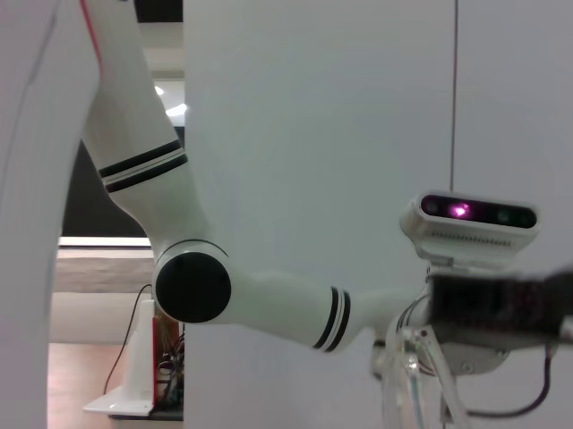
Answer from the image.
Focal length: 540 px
Question: I'd like to know which is nearer the camera: the point at (x=114, y=331) or the point at (x=470, y=394). Reply in plain English.
Answer: It's the point at (x=470, y=394).

Question: Is the point at (x=272, y=68) more than 500 mm from where the picture was taken? Write 1 for yes and 0 for no.
Answer: 1

Question: In terms of distance to the camera, which is greater: the point at (x=185, y=203) or the point at (x=205, y=54)? Reply in plain English.
Answer: The point at (x=205, y=54) is deeper.

Question: From where the camera stands, is the point at (x=492, y=14) or the point at (x=82, y=191) closer? Reply in plain English.
Answer: Going with the point at (x=492, y=14).

